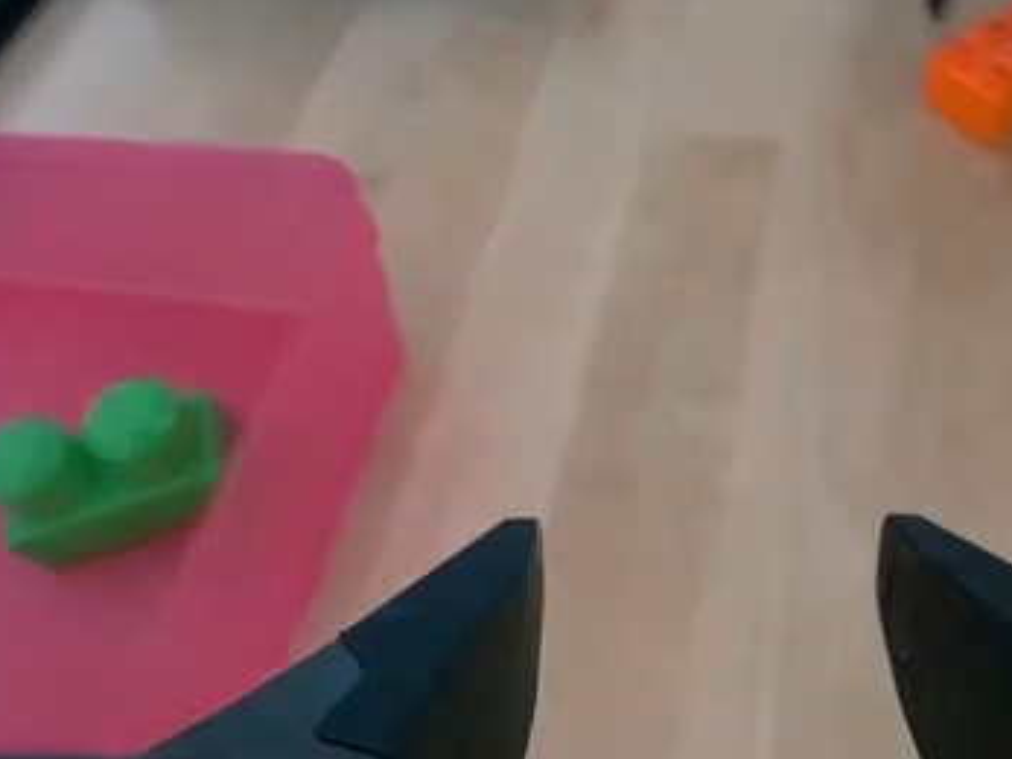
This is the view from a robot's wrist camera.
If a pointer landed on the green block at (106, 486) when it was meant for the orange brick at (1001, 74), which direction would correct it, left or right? right
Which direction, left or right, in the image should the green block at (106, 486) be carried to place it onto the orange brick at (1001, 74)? right
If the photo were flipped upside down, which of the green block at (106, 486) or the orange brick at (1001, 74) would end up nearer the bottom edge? the orange brick
